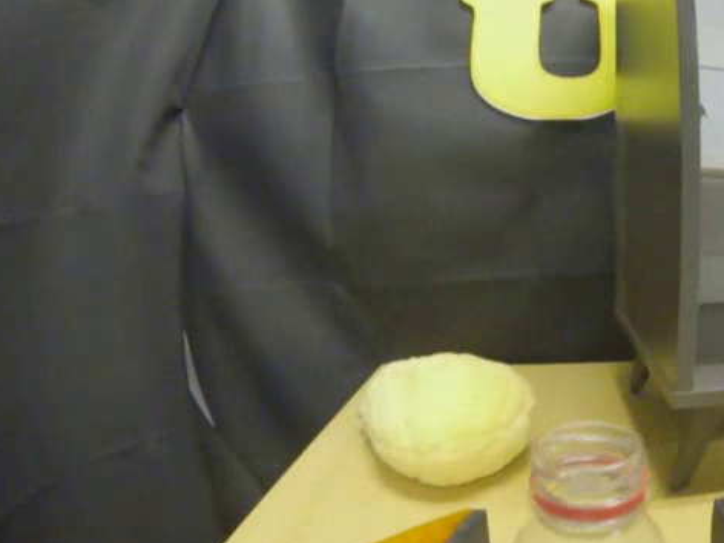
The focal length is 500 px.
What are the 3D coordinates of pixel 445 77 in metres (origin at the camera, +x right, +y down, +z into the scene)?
(0.108, -0.352, 0.733)

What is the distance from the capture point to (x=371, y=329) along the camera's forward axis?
0.821 meters

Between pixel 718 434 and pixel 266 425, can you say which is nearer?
pixel 718 434

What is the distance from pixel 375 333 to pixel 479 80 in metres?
0.492

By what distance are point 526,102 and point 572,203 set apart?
0.647 ft

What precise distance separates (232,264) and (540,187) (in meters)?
0.535

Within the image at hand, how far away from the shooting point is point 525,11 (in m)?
0.687

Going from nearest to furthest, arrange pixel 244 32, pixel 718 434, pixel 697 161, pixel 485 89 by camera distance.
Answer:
pixel 697 161
pixel 718 434
pixel 485 89
pixel 244 32

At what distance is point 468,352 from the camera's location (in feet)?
2.576

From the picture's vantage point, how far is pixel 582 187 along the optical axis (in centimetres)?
67.9

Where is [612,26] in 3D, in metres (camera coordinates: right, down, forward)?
(0.359, -0.468, 0.635)

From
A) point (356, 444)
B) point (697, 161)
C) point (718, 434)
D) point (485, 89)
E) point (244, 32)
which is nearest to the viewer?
point (697, 161)

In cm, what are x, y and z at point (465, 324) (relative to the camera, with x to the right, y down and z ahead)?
(16.6, 9.7, 77.6)

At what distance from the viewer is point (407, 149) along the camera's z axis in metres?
0.753

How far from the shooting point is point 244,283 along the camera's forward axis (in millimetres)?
838

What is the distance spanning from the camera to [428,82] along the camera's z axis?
73.9 cm

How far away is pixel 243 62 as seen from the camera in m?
0.814

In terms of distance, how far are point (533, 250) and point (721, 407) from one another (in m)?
0.437

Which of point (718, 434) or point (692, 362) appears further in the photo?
point (718, 434)

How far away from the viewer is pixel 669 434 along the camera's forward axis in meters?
0.445

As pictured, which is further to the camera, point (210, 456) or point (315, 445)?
point (210, 456)

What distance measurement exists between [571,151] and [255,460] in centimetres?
84.8

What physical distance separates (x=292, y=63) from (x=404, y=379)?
635mm
